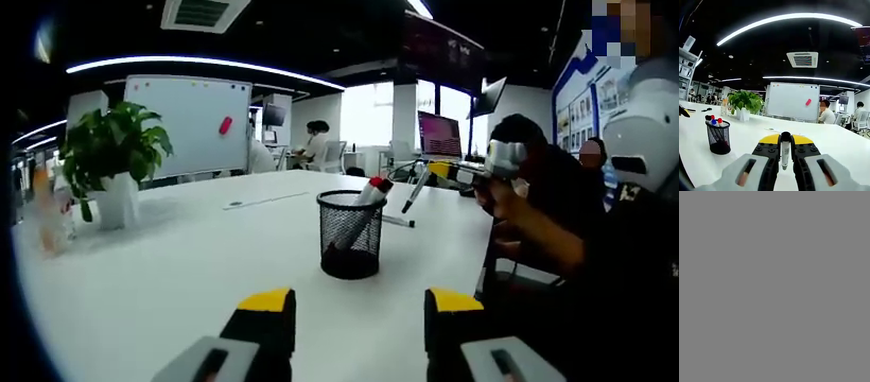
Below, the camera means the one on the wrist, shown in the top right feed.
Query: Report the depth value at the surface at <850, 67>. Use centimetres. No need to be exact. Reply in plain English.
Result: From the lens, the surface at <850, 67> is about 215 cm away.
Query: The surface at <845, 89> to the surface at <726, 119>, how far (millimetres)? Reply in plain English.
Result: The vector from the surface at <845, 89> to the surface at <726, 119> has a length of 6435 mm.
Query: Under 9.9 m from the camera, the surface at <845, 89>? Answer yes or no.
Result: Yes.
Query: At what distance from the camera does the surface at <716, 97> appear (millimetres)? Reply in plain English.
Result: The estimated depth of the surface at <716, 97> from the camera is 4847 mm.
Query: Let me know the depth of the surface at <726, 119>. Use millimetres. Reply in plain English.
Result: In this image, the depth of the surface at <726, 119> is roughly 651 mm.
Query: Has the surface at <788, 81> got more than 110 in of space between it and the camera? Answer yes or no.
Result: Yes.
